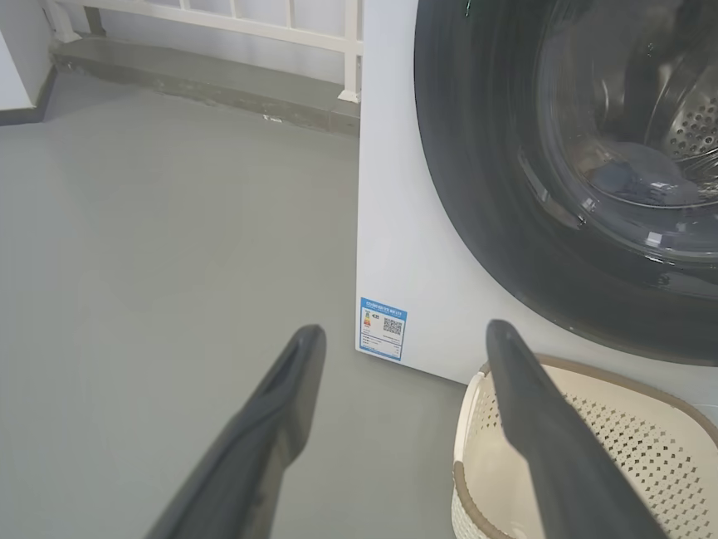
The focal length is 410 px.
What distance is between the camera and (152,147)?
1.099 metres

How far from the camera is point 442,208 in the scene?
396mm

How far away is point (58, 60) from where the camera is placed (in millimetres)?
1308

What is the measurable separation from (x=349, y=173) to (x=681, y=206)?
788 mm

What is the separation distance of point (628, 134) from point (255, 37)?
3.809 feet

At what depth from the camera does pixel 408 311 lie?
511 millimetres

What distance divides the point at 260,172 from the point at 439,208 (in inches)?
28.47

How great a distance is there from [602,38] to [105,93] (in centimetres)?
151.0

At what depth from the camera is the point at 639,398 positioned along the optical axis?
0.420m

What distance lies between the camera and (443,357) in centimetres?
53.9

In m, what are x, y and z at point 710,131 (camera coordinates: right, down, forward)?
(0.289, -0.114, 0.289)

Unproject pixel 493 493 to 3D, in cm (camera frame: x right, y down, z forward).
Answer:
(15.7, 26.5, 46.3)

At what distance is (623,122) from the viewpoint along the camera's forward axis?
1.020 ft

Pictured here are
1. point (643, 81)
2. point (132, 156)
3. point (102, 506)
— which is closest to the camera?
point (643, 81)

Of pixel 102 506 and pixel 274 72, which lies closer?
pixel 102 506

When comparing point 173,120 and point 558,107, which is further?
point 173,120

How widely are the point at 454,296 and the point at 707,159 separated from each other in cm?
27.8

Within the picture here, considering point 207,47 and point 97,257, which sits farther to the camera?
point 207,47

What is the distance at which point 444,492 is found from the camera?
18.34 inches

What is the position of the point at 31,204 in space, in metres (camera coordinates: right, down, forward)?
(-0.666, -0.133, 0.896)

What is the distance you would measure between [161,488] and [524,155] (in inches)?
20.25

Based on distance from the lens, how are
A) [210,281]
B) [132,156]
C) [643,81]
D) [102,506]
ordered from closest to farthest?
[643,81] → [102,506] → [210,281] → [132,156]

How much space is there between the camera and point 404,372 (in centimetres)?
59.2
